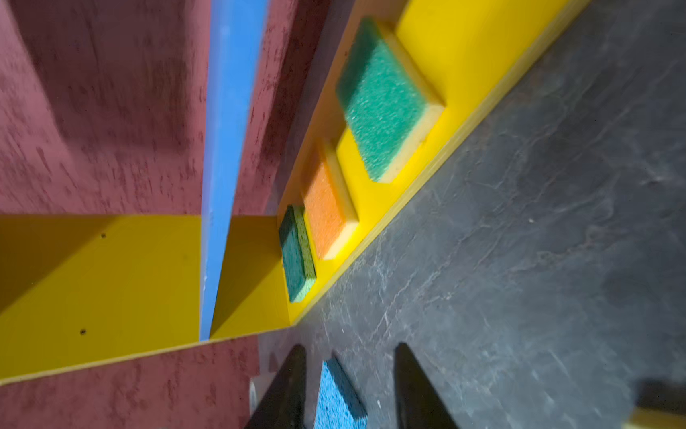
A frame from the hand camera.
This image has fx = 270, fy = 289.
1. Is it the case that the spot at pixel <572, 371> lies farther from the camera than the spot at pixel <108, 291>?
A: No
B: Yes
A
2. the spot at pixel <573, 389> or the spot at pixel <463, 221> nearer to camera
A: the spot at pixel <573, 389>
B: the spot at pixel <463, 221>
A
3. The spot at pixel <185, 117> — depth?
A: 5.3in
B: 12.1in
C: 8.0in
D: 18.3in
D
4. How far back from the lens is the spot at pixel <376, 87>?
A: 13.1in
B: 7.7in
B
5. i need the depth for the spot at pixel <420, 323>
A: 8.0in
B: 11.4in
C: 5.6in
A
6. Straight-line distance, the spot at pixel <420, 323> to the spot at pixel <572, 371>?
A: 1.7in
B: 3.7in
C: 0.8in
B
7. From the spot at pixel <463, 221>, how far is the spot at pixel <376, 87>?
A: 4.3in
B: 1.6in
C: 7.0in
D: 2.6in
A
